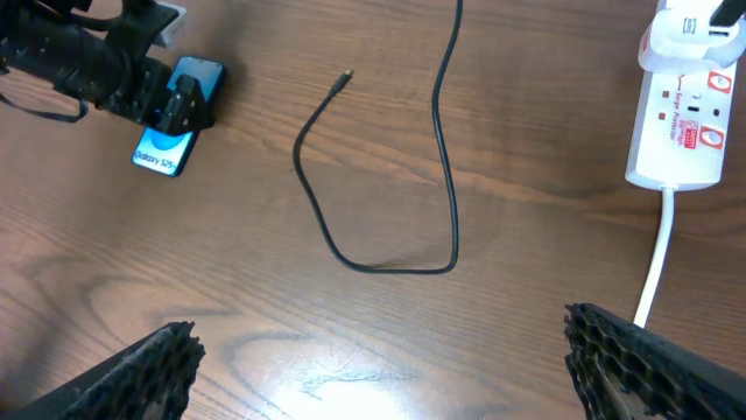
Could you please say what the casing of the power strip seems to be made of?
The casing seems to be made of white plastic.
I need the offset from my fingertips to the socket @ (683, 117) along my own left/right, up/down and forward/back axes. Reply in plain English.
About 27.2 centimeters to the right, 0.8 centimeters up and 26.1 centimeters forward.
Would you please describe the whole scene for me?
A black cable lies in a bent shape near the middle, with one end free. At the upper left, a black robotic gripper is over a blue and black box marked Galaxy S25, and at the upper right there is a white power strip with a white cord. Two dark gripper fingers reach in from the lower corners, and light reflects off the surface near the bottom.
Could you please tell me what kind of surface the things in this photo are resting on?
A brown wooden tabletop
